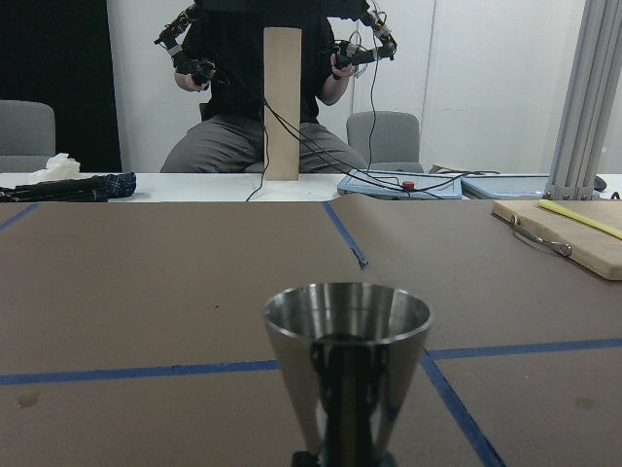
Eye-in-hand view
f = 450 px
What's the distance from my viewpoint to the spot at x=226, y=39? Maybe 151.2 cm.
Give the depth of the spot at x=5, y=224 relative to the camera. The camera is 53.6 cm from the spot at x=5, y=224.
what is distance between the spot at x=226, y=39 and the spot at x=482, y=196 That's roughly 98.5 cm.
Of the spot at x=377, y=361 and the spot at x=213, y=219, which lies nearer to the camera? That would be the spot at x=377, y=361.
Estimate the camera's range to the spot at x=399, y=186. Maybe 106.3 cm.
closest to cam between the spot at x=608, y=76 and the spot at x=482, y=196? The spot at x=608, y=76, I think.
